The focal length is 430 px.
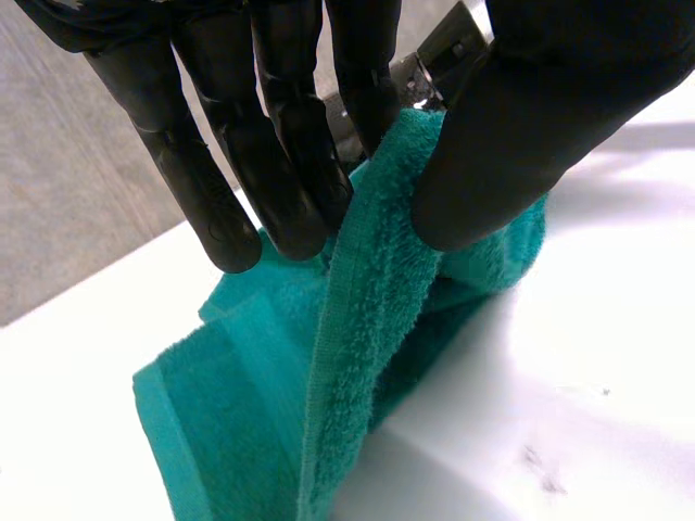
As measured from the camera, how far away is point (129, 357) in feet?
1.259

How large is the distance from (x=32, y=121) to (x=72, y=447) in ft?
1.586

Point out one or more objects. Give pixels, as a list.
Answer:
- towel [358,359]

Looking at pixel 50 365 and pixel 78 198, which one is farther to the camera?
pixel 78 198

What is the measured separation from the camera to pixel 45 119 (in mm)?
583

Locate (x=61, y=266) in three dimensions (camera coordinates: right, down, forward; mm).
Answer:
(-426, 3, 627)

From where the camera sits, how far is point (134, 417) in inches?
12.21

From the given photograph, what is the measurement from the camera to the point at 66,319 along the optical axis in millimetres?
525

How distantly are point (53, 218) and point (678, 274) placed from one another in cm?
72.5

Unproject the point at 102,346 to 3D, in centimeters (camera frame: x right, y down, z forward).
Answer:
(-24.5, 8.2, 42.2)

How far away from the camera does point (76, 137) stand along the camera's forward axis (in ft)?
2.003

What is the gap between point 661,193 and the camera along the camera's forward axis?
32.9cm

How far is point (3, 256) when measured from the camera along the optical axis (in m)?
0.581

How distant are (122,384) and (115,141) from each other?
1.445 feet

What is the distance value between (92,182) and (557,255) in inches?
25.04

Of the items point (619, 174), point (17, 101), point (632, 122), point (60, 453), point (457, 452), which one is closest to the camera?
point (457, 452)

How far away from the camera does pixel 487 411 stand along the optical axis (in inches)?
10.03

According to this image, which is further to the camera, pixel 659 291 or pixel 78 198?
pixel 78 198
